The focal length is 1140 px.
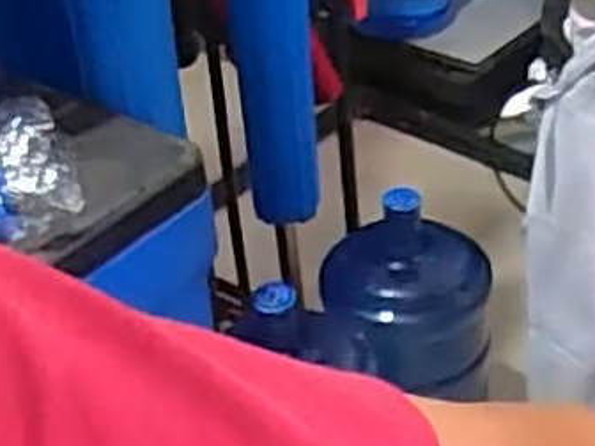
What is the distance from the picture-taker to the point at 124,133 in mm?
1161

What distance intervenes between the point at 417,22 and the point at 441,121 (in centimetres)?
23.2

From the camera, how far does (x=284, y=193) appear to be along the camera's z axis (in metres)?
1.849

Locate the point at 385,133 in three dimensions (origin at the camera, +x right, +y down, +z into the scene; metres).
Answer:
(0.190, -0.193, 2.453)

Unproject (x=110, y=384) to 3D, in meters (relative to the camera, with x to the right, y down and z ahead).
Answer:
(-0.041, 0.036, 0.255)

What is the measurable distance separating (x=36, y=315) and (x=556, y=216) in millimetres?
812

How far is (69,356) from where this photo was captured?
252mm

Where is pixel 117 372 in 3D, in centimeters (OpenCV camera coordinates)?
(-4.0, 3.3, 25.8)

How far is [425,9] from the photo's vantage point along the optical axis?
2.468 meters

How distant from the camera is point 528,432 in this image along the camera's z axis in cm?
33.4

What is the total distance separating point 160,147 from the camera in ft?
3.768

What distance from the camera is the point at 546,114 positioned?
987 millimetres

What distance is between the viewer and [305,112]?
1705mm

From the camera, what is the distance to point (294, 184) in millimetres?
1816
